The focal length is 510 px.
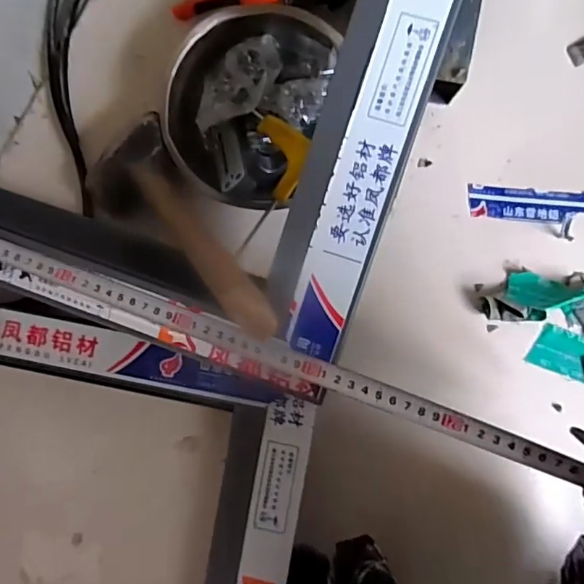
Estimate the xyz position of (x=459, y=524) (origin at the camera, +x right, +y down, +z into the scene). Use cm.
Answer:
(16.1, 22.5, 52.7)

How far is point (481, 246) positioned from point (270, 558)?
33.9cm

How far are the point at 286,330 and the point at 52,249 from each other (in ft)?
0.626

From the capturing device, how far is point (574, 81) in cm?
50.7

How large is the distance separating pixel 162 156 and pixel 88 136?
10.5 cm

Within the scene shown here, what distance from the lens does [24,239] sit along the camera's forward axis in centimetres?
38.3

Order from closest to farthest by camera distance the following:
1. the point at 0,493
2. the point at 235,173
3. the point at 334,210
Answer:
1. the point at 334,210
2. the point at 235,173
3. the point at 0,493

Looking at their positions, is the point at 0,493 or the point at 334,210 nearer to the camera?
the point at 334,210

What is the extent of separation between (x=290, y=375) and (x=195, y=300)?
8.9 cm

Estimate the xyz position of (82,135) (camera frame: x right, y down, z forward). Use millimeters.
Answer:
(-214, -160, 498)

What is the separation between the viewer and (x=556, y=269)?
1.676ft

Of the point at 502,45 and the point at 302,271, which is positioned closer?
the point at 302,271

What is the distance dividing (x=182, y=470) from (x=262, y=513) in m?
0.116

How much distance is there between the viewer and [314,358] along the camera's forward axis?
14.39 inches

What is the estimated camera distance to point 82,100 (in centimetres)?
49.9

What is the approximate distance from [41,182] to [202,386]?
0.273 metres

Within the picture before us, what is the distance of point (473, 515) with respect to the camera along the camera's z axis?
524 millimetres

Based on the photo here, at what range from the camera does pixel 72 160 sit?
503 mm

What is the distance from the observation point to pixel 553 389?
0.508 m

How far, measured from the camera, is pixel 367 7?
1.078 ft

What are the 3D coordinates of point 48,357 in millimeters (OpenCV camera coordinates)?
(-209, 56, 427)

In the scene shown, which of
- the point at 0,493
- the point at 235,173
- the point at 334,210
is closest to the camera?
the point at 334,210

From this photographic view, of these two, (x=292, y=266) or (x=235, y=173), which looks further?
(x=235, y=173)
